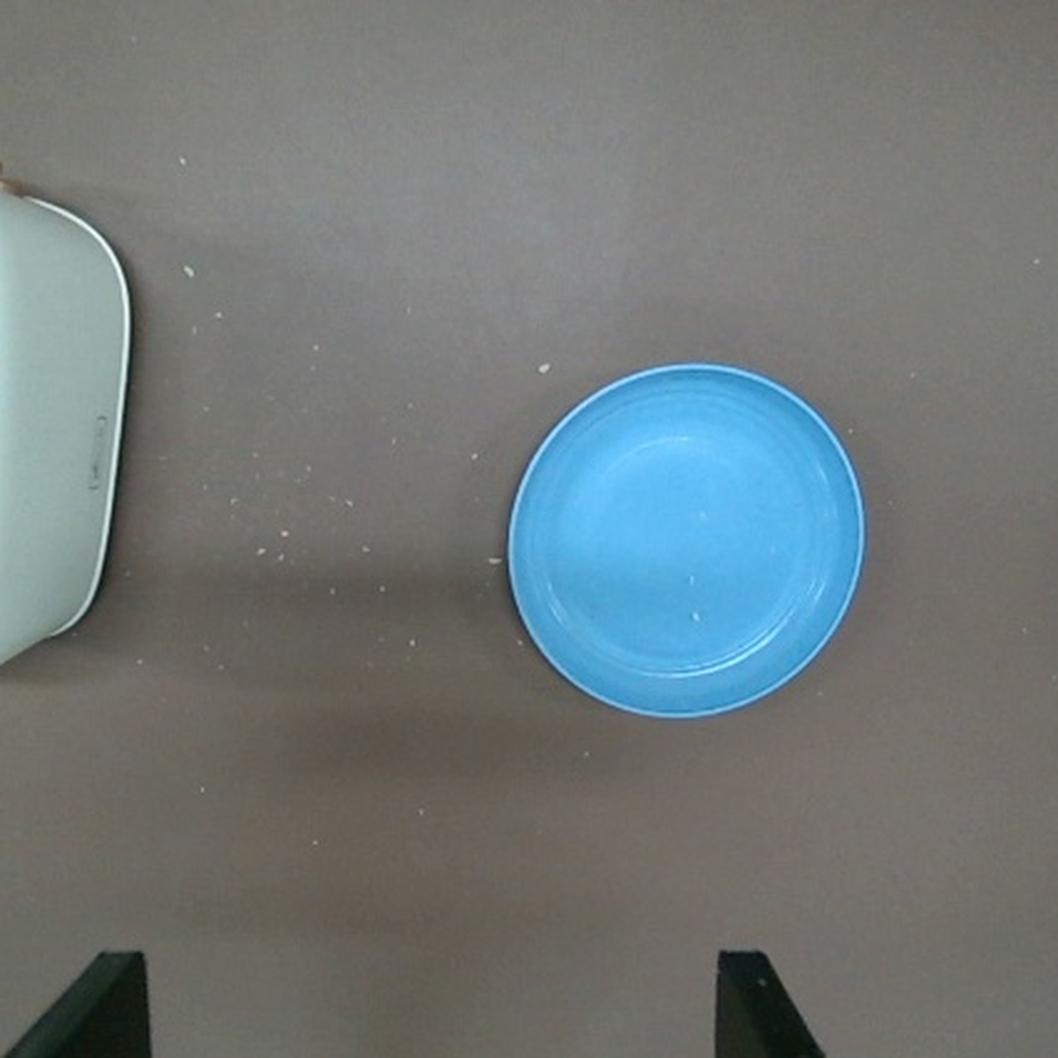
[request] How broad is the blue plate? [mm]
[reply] 198 mm.
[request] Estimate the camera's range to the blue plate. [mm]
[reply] 549 mm.
